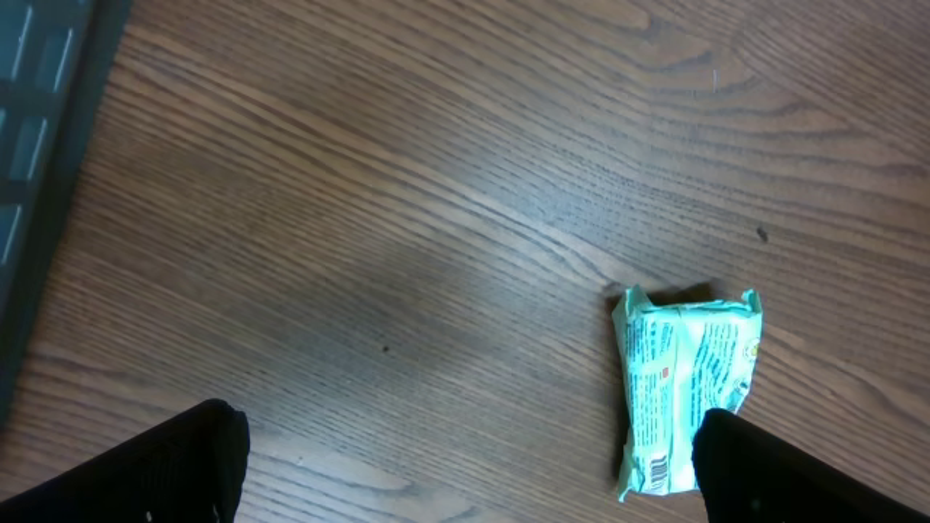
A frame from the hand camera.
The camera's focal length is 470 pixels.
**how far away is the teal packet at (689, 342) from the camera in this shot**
238mm

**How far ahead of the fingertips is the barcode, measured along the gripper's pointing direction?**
107mm

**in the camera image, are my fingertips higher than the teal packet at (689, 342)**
no

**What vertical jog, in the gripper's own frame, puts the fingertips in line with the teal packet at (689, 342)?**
68mm down

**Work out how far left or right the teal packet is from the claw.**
113mm to the right

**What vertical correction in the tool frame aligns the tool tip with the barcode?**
135mm down

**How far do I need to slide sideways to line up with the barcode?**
104mm to the right

